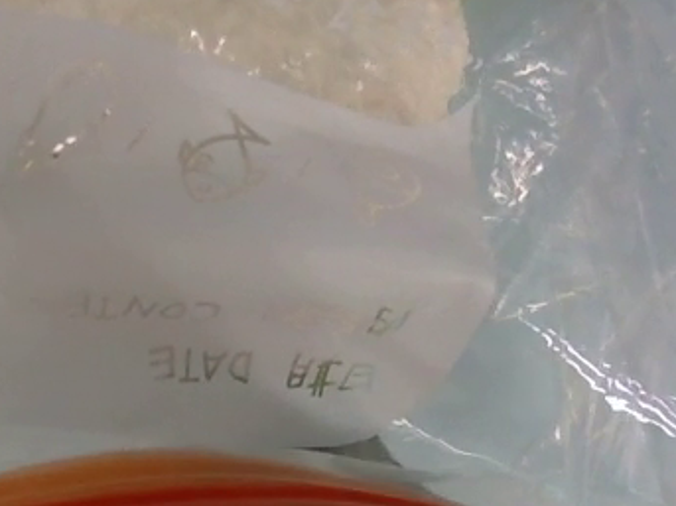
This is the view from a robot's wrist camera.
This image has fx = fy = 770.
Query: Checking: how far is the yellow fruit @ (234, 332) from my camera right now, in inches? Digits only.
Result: not visible
Query: Need depth of the white label @ (83, 274) from the camera. In inches, please. Digits only.
Result: 4.5
Query: Are the camera and the spot at pixel (164, 278) more than 2in apart? Write 1 for yes and 0 for no.
Result: 1
